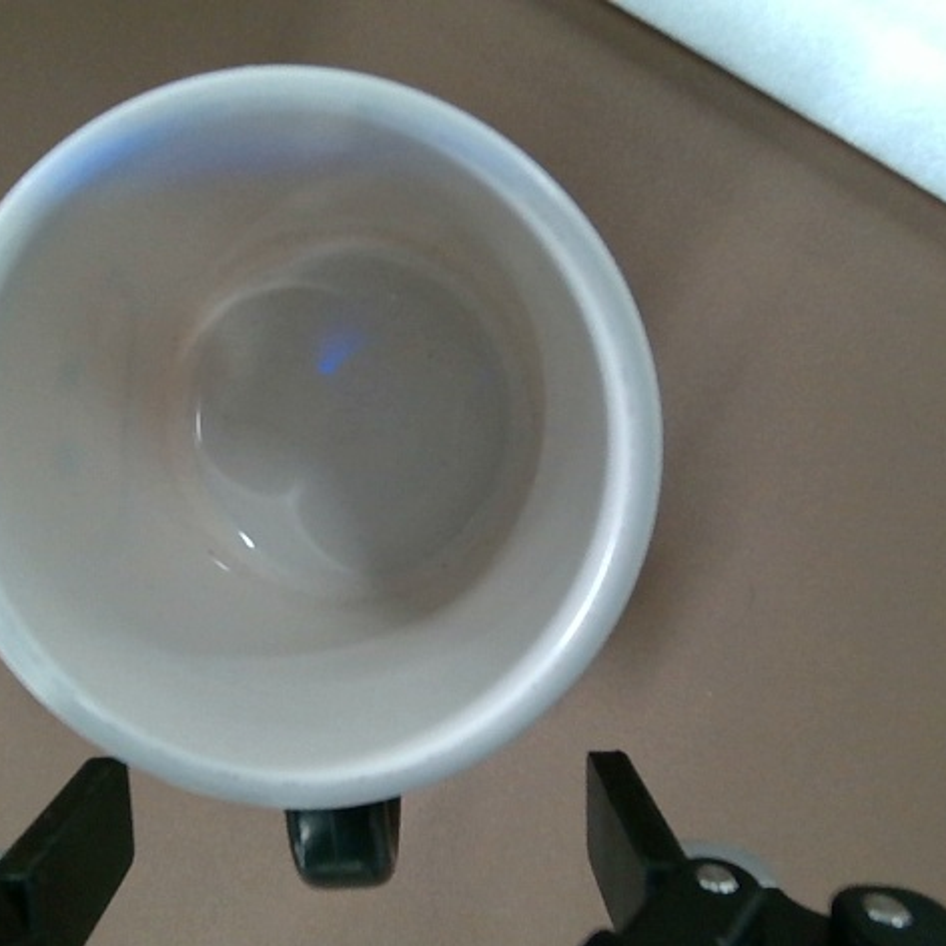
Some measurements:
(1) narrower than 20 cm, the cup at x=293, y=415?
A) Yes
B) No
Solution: A) Yes
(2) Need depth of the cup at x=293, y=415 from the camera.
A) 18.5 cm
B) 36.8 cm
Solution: A) 18.5 cm
